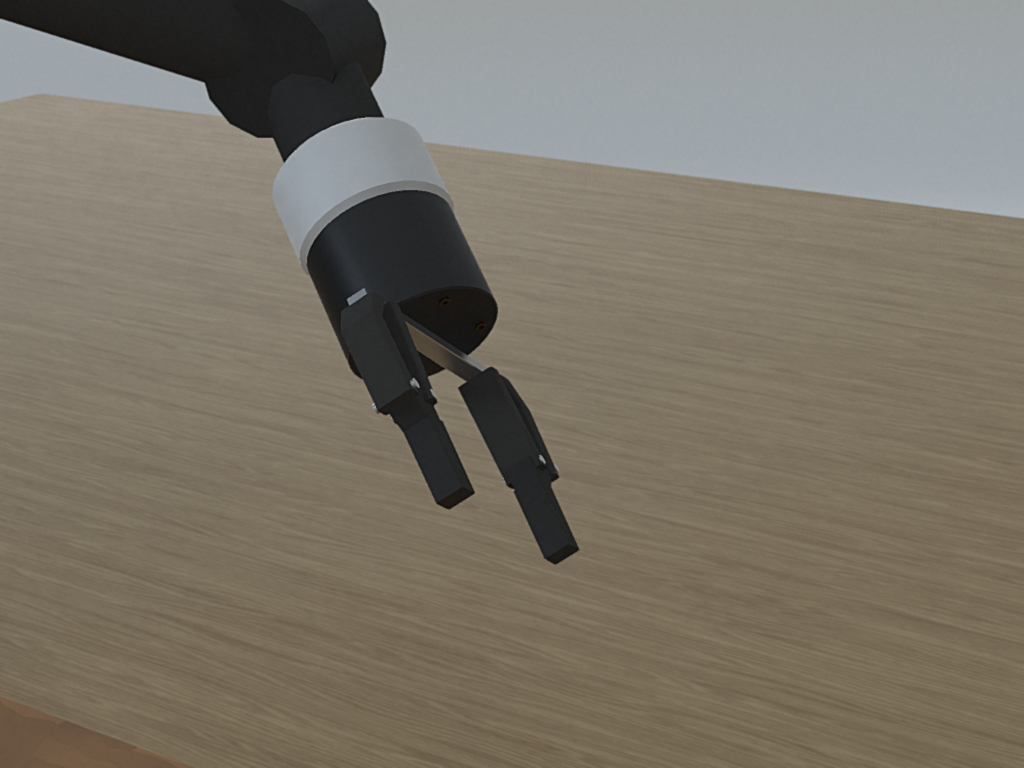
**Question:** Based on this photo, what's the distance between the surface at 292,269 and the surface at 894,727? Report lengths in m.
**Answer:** 2.61

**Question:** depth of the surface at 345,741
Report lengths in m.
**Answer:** 2.87

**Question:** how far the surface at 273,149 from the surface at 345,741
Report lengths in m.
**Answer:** 3.80

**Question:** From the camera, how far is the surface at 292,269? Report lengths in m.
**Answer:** 5.15

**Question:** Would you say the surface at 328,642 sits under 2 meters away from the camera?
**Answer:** no

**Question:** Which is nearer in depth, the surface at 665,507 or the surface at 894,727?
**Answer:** surface at 894,727

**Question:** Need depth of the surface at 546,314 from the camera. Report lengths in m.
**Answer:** 4.72

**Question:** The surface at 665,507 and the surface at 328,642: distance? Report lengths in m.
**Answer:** 0.71

